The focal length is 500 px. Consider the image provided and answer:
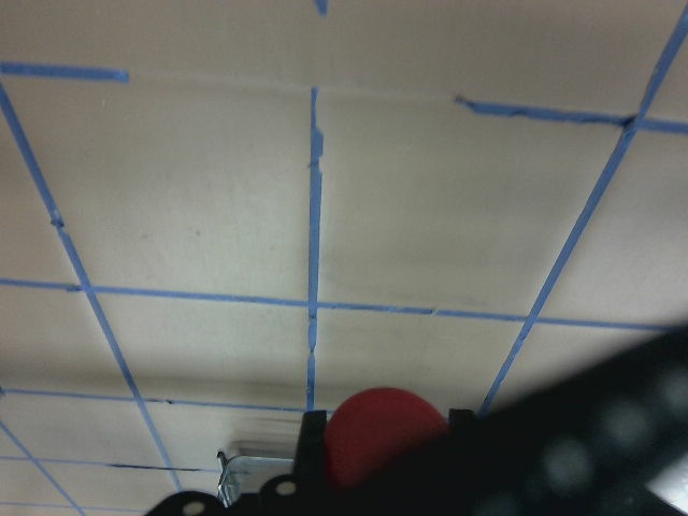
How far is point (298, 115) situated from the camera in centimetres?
38.0

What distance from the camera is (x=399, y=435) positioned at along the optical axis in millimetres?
130

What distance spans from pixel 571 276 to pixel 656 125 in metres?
0.17

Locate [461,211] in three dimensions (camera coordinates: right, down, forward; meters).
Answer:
(0.102, -0.043, 0.441)

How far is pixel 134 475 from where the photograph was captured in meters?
0.90

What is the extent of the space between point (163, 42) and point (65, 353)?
0.44 metres

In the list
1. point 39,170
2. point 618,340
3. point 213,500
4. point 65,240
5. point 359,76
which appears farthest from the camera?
point 618,340

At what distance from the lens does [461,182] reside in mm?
420

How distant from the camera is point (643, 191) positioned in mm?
421

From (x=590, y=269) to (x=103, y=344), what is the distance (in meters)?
0.55

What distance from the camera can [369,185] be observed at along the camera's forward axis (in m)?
0.42

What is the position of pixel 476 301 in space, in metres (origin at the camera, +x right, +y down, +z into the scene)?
(0.137, 0.044, 0.528)

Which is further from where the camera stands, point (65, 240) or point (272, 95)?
point (65, 240)

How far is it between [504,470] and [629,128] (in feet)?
1.15

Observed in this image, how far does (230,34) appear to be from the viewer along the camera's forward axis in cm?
33.9

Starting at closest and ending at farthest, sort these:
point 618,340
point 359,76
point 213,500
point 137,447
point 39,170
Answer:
point 213,500
point 359,76
point 39,170
point 618,340
point 137,447

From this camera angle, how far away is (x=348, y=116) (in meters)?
0.38

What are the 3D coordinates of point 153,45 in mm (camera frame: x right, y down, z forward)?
(-134, -149, 345)

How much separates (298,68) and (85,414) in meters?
0.63

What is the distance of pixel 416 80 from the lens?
357mm

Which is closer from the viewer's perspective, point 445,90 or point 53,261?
point 445,90

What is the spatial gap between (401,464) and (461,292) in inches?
16.10

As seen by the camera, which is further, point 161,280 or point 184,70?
point 161,280
